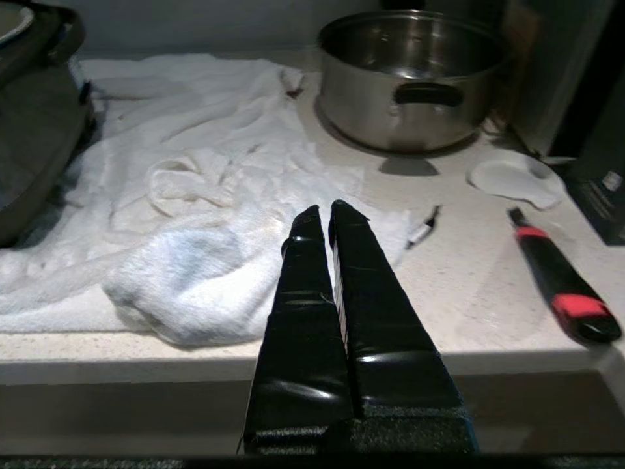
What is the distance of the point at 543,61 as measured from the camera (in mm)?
508

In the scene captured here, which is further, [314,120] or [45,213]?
[314,120]

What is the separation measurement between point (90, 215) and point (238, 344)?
0.232 meters

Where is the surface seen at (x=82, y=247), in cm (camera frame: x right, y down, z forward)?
(-23.4, 1.4, 41.8)

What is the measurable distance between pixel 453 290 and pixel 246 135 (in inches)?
13.66

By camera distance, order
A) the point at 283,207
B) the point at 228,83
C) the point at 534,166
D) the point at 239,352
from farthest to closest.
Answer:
the point at 228,83 > the point at 534,166 > the point at 283,207 > the point at 239,352

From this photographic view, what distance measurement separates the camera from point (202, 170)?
0.499 metres

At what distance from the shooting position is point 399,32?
66.0 centimetres

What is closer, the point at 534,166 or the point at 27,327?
the point at 27,327

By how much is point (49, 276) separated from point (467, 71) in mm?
600

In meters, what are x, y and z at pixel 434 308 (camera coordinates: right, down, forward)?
(0.113, 0.069, 0.391)

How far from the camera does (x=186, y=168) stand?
20.04 inches

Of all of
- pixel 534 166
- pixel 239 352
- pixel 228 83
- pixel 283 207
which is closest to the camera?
pixel 239 352

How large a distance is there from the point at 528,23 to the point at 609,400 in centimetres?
44.7

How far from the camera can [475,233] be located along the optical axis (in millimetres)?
462

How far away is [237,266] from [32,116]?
270 millimetres

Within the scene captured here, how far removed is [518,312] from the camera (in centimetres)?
39.0

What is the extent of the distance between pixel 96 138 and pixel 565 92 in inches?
23.10

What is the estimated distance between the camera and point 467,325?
0.379m

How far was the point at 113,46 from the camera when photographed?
752 millimetres

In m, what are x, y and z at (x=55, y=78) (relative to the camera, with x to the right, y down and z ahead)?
(-0.290, -0.176, 0.463)

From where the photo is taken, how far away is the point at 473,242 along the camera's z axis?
17.81 inches

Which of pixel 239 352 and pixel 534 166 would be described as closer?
pixel 239 352
